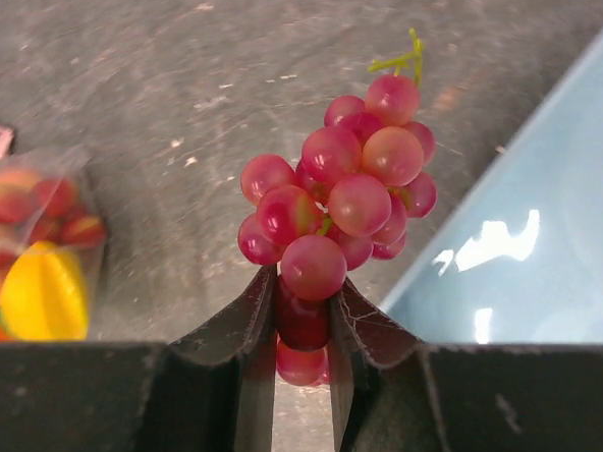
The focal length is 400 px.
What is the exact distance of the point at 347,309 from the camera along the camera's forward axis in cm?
9.8

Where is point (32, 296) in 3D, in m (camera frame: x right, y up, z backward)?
(-0.210, -0.055, -0.311)

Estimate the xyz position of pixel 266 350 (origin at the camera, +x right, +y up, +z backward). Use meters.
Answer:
(-0.006, -0.022, -0.072)

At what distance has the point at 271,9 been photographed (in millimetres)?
342

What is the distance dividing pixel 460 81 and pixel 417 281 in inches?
6.07

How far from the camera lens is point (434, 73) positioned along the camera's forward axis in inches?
11.77

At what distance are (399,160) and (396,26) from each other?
0.240 metres

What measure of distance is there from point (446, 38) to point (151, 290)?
0.348m

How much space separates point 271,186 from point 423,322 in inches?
8.96

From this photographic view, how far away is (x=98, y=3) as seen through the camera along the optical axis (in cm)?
40.6

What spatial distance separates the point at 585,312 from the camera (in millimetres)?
269

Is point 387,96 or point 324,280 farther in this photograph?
point 387,96

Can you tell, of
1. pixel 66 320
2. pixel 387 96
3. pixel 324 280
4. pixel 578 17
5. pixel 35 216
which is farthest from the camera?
pixel 35 216

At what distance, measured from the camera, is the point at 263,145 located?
350 millimetres

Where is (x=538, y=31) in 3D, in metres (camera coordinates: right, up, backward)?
(0.167, 0.138, -0.274)

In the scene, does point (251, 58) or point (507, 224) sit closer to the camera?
point (507, 224)

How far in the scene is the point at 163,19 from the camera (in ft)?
1.248

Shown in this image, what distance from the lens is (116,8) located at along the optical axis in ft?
1.309

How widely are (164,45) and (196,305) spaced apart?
0.253 meters

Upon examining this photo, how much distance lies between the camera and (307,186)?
126 millimetres

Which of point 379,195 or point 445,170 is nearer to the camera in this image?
point 379,195

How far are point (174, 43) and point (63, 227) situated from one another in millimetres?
201

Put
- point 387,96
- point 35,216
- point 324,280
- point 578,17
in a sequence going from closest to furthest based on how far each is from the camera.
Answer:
point 324,280, point 387,96, point 578,17, point 35,216
